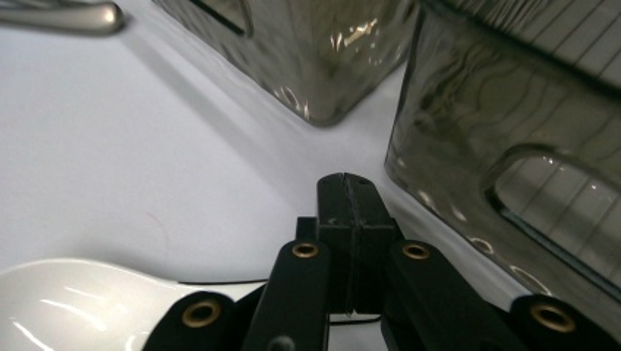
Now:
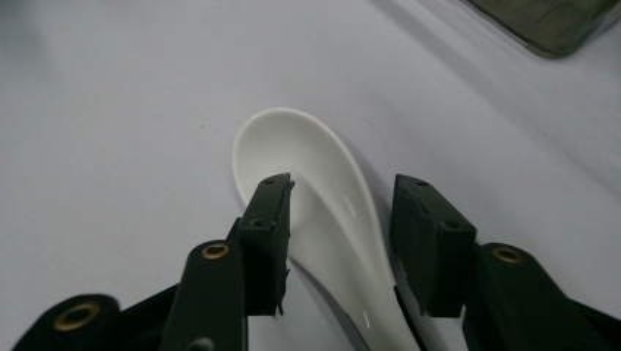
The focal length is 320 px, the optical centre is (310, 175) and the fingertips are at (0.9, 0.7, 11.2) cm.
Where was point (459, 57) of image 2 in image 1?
[244, 136]
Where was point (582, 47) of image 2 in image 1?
[348, 115]
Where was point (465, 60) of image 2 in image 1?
[249, 138]
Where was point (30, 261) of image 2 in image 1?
out of view
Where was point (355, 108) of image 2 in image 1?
[142, 204]
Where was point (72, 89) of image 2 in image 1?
out of view
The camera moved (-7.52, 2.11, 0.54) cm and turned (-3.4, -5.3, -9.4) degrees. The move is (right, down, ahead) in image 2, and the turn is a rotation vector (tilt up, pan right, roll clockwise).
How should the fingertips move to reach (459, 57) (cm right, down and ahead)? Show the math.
Match in image 1: (244, 136)
Lens distortion: small
With the camera's turn undone = (244, 136) rotated by (3.4, 5.3, 9.4) degrees = (282, 109)
Shift in x = 282 - 459 = -177 px
Pixels from centre = 282 - 310 = -28 px
Depth = (focal length · move right - pixels from centre · move ahead) / shift = (320 · (-7.52) - (-28) · 0.54) / (-177) = (-2406.4 - (-15.12)) / (-177) = -2391.28 / (-177) = 13.5 cm
Right of the camera = (x - centre x) · depth / focal length = (459 - 310) · 13.5 / 320 = 6.3 cm
Down from the camera = (y - centre y) · depth / focal length = (57 - 175) · 13.5 / 320 = -5.0 cm
From the fingertips = (right, down, depth) - fingertips = (6.3, -5.0, 13.5) - (0.9, 0.7, 11.2) = (5.4, -5.7, 2.3) cm
Would the fingertips close on that exact spot? no
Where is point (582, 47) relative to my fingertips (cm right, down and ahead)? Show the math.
Match in image 1: (348, 115)
Lens distortion: small
With the camera's turn undone = (348, 115) rotated by (3.4, 5.3, 9.4) degrees = (390, 104)
Shift in x = 390 - 582 = -192 px
Pixels from centre = 390 - 310 = 80 px
Depth = (focal length · move right - pixels from centre · move ahead) / shift = (320 · (-7.52) - 80 · 0.54) / (-192) = (-2406.4 - 43.2) / (-192) = -2449.6 / (-192) = 12.8 cm
Right of the camera = (x - centre x) · depth / focal length = (582 - 310) · 12.8 / 320 = 10.9 cm
Down from the camera = (y - centre y) · depth / focal length = (47 - 175) · 12.8 / 320 = -5.1 cm
From the fingertips = (right, down, depth) - fingertips = (10.9, -5.1, 12.8) - (0.9, 0.7, 11.2) = (10.0, -5.8, 1.6) cm
Would the fingertips close on that exact spot? no
